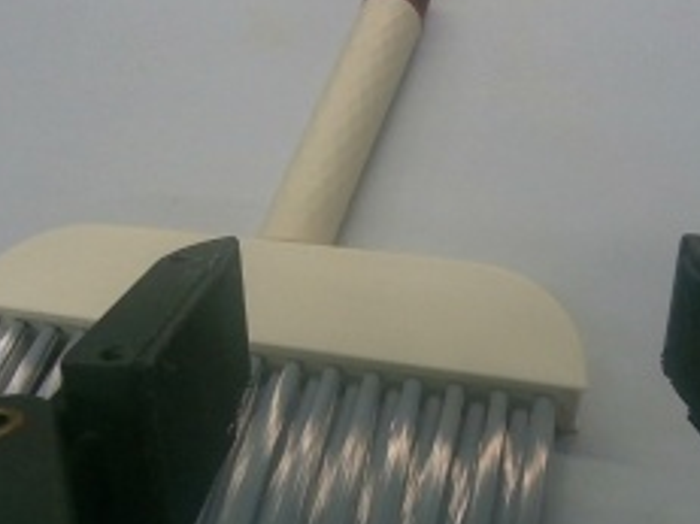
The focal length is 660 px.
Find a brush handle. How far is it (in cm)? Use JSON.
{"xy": [319, 180], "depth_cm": 19.9}
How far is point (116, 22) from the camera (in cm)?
28.3
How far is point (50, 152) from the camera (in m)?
0.233
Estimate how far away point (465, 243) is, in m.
0.188
